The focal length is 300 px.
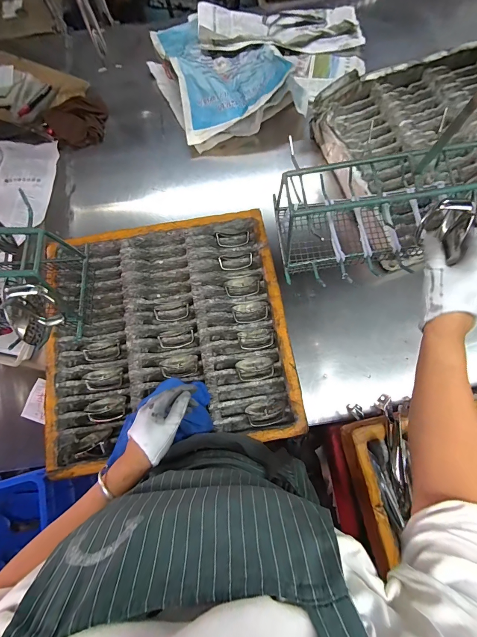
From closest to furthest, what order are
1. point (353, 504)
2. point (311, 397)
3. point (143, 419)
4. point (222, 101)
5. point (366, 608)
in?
point (366, 608) → point (143, 419) → point (353, 504) → point (311, 397) → point (222, 101)

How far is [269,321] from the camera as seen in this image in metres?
0.72

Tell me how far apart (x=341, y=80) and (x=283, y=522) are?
1.03 m

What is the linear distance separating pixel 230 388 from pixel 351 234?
0.40m

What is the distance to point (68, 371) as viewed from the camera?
0.68 metres

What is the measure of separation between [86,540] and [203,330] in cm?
46.2

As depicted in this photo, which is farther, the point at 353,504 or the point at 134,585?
the point at 353,504

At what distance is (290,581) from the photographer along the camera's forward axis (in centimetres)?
20.3

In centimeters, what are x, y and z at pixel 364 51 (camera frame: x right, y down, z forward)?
(40.4, -85.3, 94.8)

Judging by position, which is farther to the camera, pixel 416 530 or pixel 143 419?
pixel 143 419

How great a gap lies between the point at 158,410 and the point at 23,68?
123.6cm

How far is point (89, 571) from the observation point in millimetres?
222

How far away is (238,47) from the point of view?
0.94 m

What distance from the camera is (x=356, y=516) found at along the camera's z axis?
0.60 metres

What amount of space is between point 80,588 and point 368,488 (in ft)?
1.56

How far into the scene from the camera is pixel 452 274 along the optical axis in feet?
1.13

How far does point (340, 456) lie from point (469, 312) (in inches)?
16.98

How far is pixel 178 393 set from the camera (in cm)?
44.7

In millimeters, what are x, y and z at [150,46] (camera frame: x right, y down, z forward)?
(-298, -922, 1005)

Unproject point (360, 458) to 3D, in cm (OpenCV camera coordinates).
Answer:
(22.2, 25.4, 53.8)

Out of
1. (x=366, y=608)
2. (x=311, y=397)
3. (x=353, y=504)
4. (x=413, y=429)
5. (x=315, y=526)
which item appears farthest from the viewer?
(x=311, y=397)

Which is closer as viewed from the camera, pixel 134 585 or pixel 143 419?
pixel 134 585

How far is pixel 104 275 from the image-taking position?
2.489ft
